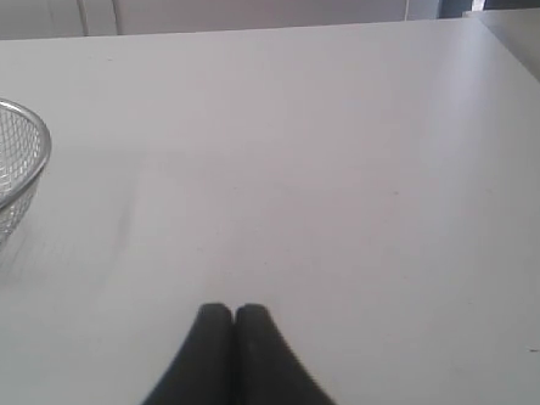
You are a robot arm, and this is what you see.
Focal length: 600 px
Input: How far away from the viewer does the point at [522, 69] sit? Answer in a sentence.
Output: From the lens, the point at [522, 69] is about 615 mm away.
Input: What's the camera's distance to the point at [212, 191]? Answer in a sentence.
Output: In this image, the depth of the point at [212, 191] is roughly 446 mm.
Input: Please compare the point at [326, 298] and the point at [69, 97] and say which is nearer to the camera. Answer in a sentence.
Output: Comparing the point at [326, 298] and the point at [69, 97], the smaller distance from the camera belongs to the point at [326, 298].
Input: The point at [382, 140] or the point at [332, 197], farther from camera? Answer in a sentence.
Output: Between the point at [382, 140] and the point at [332, 197], the more distant from the lens is the point at [382, 140].
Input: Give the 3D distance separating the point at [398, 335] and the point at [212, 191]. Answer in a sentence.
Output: The straight-line distance between the point at [398, 335] and the point at [212, 191] is 177 mm.
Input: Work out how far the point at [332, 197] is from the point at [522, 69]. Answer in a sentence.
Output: As the crow flies, the point at [332, 197] to the point at [522, 69] is 297 mm.
